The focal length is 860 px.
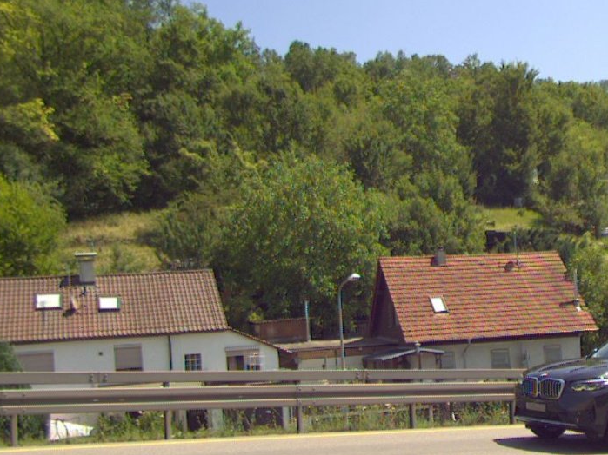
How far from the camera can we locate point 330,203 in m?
53.1

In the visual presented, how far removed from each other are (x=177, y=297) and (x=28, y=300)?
663cm

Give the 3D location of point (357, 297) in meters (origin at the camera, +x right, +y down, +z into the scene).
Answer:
(3.32, 4.06, 51.60)

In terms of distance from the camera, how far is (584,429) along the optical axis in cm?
1194

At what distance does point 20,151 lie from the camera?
64.7 m

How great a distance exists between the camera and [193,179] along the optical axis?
68.1 m

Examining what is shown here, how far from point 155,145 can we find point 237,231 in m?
26.0

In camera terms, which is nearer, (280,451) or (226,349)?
(280,451)

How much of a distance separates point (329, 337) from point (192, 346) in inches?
355

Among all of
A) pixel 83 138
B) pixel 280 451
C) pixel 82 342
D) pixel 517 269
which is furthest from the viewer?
pixel 83 138

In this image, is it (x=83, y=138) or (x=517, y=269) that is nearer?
(x=517, y=269)

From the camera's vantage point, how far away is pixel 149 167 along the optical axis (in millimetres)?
76335

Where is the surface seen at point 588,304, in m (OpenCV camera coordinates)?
(15.61, 3.98, 45.48)

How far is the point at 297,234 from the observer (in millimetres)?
51297

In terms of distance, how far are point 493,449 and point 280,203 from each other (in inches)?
1696

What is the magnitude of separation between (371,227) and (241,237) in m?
8.34

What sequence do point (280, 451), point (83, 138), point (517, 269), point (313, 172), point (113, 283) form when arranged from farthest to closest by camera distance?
point (83, 138) → point (313, 172) → point (517, 269) → point (113, 283) → point (280, 451)

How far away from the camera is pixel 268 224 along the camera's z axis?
52.1m

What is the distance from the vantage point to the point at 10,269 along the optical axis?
48698 mm

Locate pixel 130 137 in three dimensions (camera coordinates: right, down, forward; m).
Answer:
(-13.93, -6.91, 74.18)

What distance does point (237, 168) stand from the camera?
67.2 metres

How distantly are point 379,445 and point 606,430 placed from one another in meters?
3.68

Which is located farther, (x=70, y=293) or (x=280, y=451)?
(x=70, y=293)
